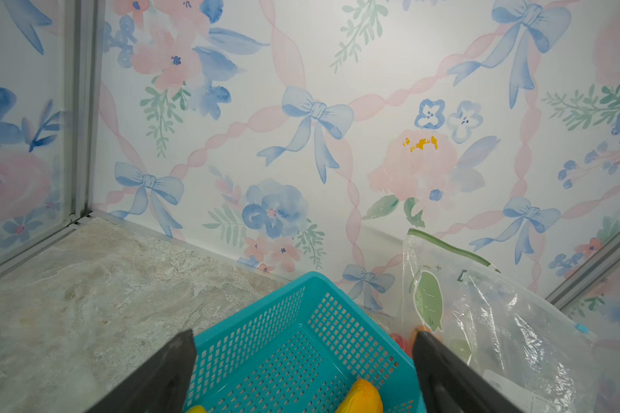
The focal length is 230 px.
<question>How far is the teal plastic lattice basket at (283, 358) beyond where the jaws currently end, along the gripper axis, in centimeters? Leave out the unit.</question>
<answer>19.7</answer>
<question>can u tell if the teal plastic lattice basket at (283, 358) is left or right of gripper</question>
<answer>left</answer>
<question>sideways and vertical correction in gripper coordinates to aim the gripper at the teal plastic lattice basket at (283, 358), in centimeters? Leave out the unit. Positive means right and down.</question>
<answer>[-3.8, 32.6]</answer>
